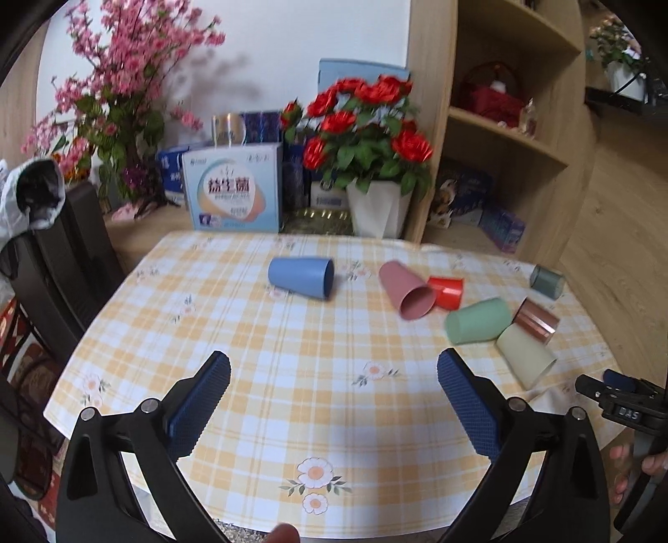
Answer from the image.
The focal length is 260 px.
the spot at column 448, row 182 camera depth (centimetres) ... 71.5
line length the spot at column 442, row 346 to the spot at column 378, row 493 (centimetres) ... 25.4
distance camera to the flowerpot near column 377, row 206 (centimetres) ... 57.2
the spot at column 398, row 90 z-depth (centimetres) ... 36.8
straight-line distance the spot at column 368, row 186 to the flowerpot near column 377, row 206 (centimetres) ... 9.2
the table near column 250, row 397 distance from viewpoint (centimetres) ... 29.8
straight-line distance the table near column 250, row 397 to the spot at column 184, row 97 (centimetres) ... 103.3
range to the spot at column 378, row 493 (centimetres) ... 20.7
